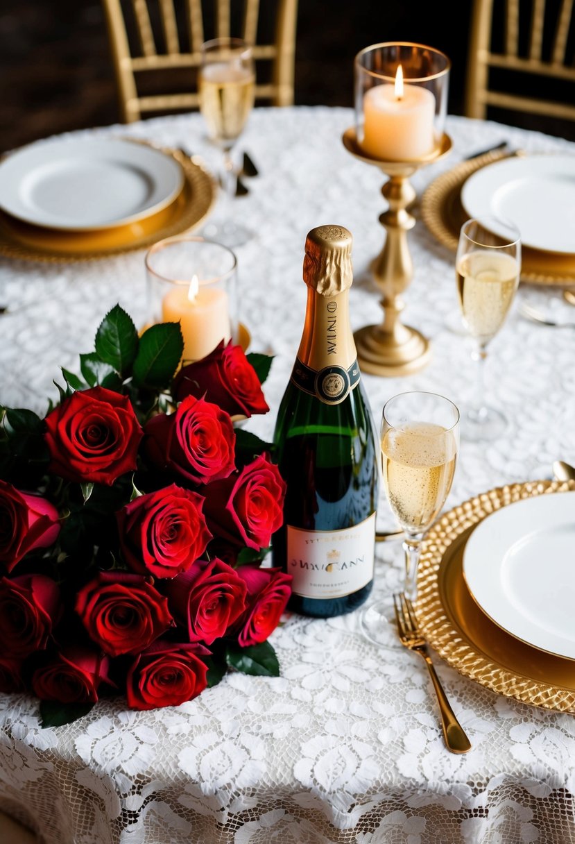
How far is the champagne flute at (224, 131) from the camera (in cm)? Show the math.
Edges: (227, 37), (226, 245)
Physical size ≈ 32.9 cm
Size in pixels = sqrt((227 - 226)^2 + (245 - 37)^2) = 208 px
Focal length ≈ 920 px
Depth = focal length * physical size / size in pixels = 920 * 32.9 / 208 = 145.5 cm
